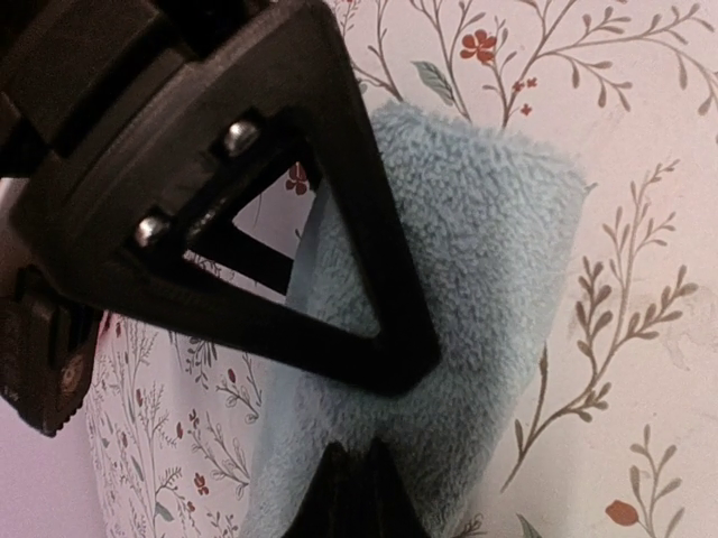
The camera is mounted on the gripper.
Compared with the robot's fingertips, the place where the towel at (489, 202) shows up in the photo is higher.
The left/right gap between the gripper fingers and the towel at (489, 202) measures 0.041 m right.
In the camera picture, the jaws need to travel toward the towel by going up.
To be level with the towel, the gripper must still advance 0.048 m.
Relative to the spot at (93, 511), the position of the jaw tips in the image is higher.
